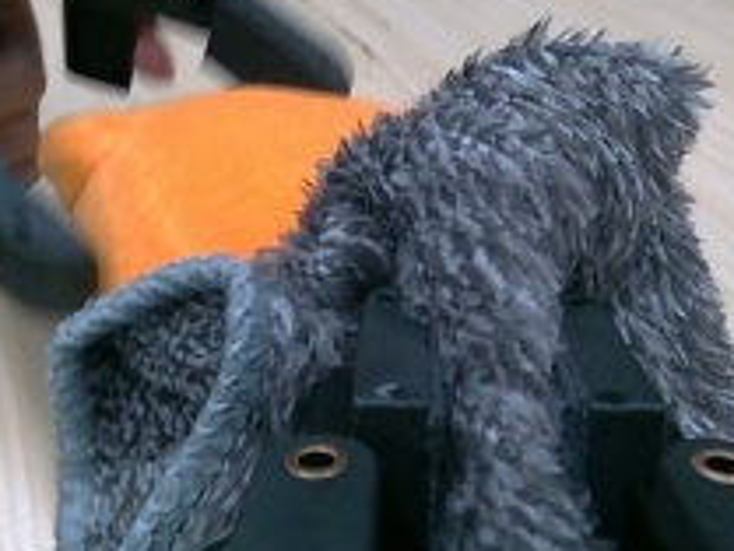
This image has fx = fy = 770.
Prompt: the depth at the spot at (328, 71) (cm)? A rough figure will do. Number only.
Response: 18

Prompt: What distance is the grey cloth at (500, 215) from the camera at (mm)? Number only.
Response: 85

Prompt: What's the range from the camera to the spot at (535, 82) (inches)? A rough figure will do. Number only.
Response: 4

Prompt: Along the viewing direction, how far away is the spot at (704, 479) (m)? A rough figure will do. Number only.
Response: 0.07

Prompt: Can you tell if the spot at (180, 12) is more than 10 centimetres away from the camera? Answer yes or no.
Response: yes

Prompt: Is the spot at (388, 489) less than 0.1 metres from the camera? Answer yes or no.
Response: yes

